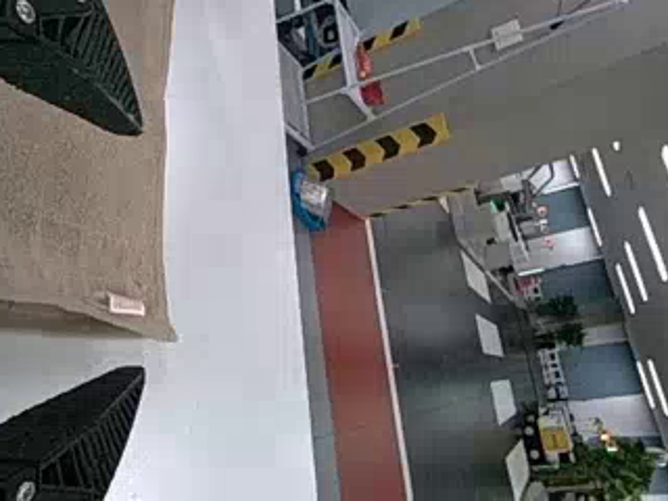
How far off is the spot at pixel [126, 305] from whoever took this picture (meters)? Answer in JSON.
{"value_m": 0.26}
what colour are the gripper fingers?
the gripper fingers are black.
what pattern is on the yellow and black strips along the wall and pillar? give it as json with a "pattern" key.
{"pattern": "diagonal hazard stripes"}
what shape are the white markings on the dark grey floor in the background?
they look like four-sided blocks, roughly rectangular.
